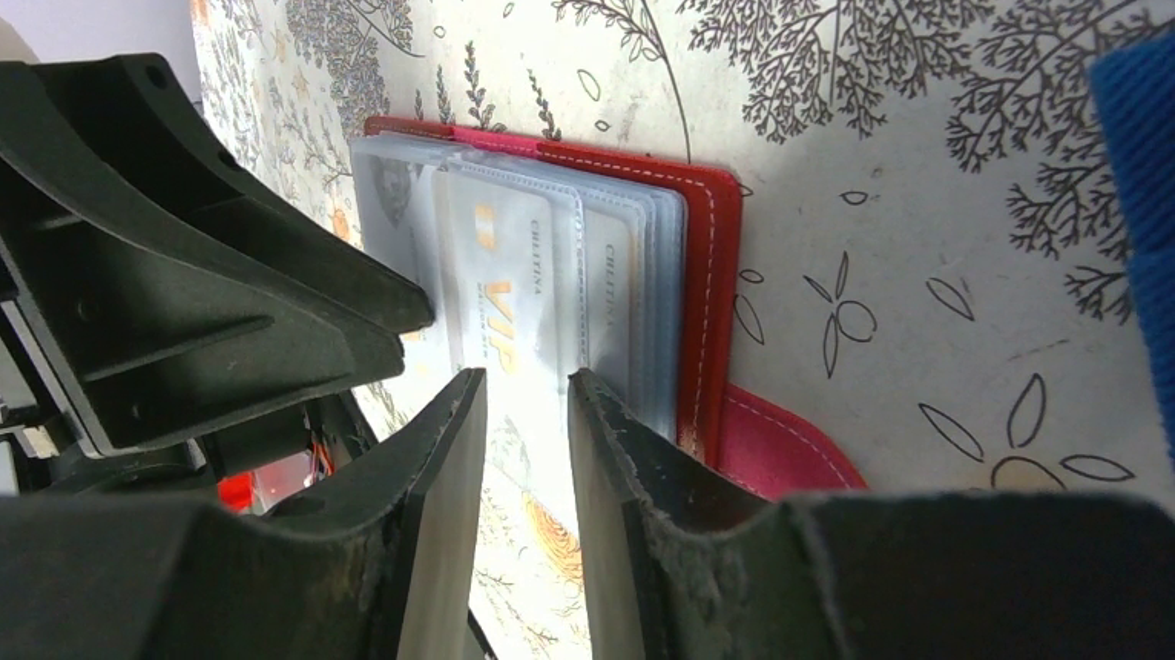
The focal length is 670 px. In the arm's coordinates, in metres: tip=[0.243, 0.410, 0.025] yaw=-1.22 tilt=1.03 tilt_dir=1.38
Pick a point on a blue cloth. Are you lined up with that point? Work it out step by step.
Blue cloth: pixel (1132, 75)
Where the gripper would land if it went straight down: (603, 353)
Gap right in the picture ≈ 0.086 m
Gap up in the picture ≈ 0.071 m
Picture right, in the arm's axes = (cos(yaw), sin(yaw)) = (cos(-1.22), sin(-1.22)) = (0.344, -0.939)
Picture up, in the arm's axes = (-sin(yaw), cos(yaw)) = (0.939, 0.344)
Move = gap right * picture right + gap up * picture up = 0.086 * (0.344, -0.939) + 0.071 * (0.939, 0.344) = (0.096, -0.056) m
Target = tip + move = (0.243, 0.410) + (0.096, -0.056) = (0.339, 0.354) m
Length of the move = sqrt(0.096^2 + (-0.056)^2) = 0.111 m
Lined up (within 0.02 m)? 0.111 >= 0.02, so no
